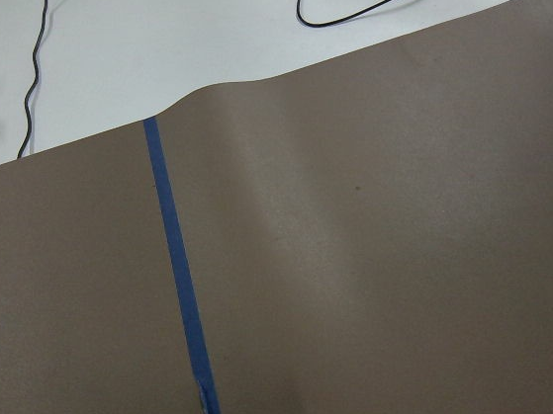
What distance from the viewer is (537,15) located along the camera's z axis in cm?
34.8

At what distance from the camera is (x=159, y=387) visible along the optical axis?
250 millimetres

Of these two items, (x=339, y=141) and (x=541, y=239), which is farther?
(x=339, y=141)

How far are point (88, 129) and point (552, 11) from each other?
0.446m

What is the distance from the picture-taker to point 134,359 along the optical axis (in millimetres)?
260

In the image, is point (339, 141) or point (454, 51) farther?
point (454, 51)

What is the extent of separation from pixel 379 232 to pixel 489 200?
7.0 cm

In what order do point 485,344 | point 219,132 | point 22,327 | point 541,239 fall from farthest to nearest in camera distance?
point 219,132 → point 22,327 → point 541,239 → point 485,344

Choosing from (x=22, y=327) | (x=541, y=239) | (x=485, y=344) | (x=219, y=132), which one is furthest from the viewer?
(x=219, y=132)

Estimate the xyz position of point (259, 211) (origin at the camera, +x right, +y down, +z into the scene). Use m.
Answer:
(-0.011, 0.003, 0.297)

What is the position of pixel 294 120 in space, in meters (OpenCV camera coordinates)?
(0.013, -0.063, 0.331)

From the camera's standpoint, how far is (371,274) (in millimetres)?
265

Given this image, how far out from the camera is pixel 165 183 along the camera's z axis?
0.318 meters

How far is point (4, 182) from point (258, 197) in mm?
192

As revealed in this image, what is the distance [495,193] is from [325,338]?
0.449ft

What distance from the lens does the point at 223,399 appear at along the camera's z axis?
0.242m

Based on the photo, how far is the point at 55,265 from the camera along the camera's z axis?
29.9 cm

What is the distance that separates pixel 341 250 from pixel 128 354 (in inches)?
5.39

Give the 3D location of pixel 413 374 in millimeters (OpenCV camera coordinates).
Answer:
(70, 87, 234)

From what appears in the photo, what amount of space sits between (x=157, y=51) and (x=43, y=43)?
0.158 metres

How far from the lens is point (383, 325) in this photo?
24.9 centimetres

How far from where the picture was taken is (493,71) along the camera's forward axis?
32.8cm

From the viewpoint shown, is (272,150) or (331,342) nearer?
(331,342)
